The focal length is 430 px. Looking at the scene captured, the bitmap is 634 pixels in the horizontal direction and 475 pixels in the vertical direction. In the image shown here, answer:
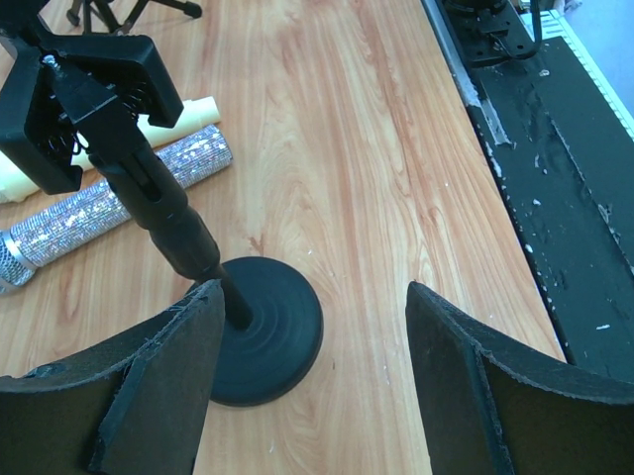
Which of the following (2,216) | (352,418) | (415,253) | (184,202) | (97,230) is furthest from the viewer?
(2,216)

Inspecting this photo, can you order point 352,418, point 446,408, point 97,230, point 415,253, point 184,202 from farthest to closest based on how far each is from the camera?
point 97,230 → point 415,253 → point 352,418 → point 184,202 → point 446,408

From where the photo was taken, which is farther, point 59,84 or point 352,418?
point 352,418

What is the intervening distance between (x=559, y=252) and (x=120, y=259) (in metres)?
0.348

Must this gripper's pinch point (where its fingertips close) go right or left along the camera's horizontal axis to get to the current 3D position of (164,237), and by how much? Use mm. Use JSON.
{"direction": "left", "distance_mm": 64}

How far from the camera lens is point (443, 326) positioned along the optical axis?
4.21 inches

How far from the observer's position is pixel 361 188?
0.369m

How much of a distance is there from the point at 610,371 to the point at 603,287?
59 mm

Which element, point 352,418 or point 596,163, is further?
point 596,163

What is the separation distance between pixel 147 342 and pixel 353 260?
253 mm

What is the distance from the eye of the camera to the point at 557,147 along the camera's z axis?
14.30 inches

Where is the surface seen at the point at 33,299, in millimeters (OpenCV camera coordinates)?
(-234, 51, 349)

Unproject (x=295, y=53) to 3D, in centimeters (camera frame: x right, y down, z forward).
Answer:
(-2.4, -20.3, 47.4)

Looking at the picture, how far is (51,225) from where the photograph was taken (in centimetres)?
33.6

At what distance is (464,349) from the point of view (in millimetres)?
92

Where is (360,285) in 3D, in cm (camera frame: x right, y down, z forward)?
(3.2, 3.6, 32.2)

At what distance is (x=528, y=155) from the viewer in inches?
14.30

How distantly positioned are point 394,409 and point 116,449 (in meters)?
0.236

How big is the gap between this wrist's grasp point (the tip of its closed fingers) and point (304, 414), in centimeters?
16.2

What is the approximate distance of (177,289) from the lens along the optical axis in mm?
338

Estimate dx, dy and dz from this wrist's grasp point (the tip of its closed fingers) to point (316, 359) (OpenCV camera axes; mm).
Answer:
(1, 66, 148)

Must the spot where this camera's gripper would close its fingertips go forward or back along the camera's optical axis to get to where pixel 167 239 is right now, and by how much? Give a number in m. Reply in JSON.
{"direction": "forward", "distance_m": 0.037}

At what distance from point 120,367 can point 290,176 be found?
31.9 centimetres

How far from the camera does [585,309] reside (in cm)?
29.1

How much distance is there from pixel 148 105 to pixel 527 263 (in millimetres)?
284

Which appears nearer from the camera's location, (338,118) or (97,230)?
(97,230)

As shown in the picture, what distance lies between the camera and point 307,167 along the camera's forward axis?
38.7cm
